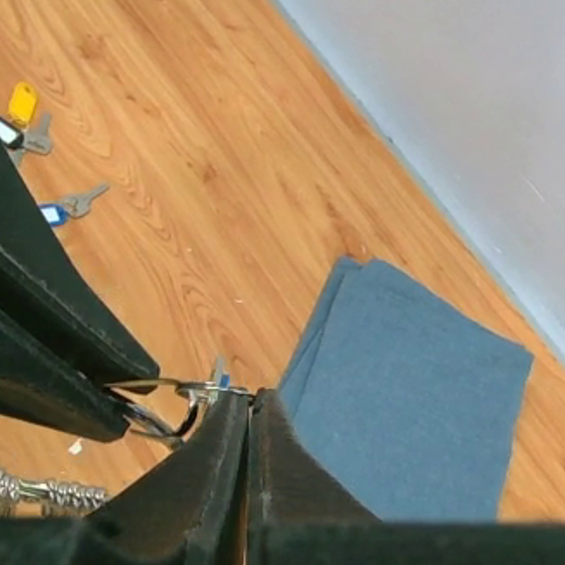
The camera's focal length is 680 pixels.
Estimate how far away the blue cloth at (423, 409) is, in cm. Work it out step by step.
Physical size ~ 20.6 cm
Edge pixels: (298, 351), (510, 449)
Size in pixels = sqrt((510 - 298)**2 + (449 - 351)**2) = 234 px
Depth = focal length * physical size / size in pixels = 680 * 20.6 / 234 = 59.9 cm
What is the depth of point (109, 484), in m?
0.47
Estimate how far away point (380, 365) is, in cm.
59.0
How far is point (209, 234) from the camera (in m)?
0.62
